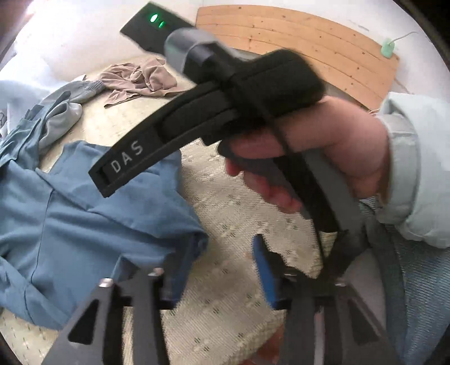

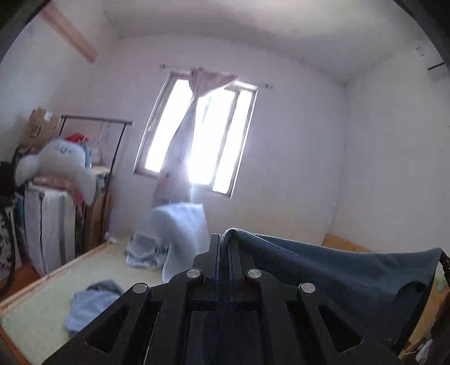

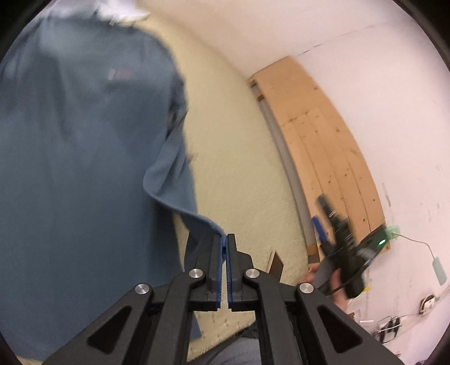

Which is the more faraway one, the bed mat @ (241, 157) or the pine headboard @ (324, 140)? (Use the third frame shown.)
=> Farther: the pine headboard
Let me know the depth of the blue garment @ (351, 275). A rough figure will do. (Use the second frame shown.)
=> That's 101 mm.
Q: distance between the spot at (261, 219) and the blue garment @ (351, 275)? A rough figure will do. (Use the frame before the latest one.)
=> Close to 1525 mm.
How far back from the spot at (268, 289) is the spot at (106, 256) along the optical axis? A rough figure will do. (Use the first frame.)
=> Roughly 70 mm farther from the camera.
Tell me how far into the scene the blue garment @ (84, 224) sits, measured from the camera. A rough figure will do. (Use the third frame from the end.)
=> Depth: 153 mm.
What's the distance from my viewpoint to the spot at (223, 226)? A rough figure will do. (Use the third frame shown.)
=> It's about 379 mm away.
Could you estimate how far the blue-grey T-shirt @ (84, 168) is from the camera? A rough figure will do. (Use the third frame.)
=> Its depth is about 190 mm.
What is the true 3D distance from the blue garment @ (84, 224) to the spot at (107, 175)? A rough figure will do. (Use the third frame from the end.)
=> 109 mm
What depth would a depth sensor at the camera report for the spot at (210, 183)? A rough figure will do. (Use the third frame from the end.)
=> Depth: 234 mm.
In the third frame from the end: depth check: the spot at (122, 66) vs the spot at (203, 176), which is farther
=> My answer is the spot at (122, 66).
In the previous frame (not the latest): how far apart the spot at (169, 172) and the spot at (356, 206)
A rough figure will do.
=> Around 1785 mm, point to point.
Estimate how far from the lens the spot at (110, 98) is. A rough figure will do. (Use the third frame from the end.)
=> About 383 mm from the camera.
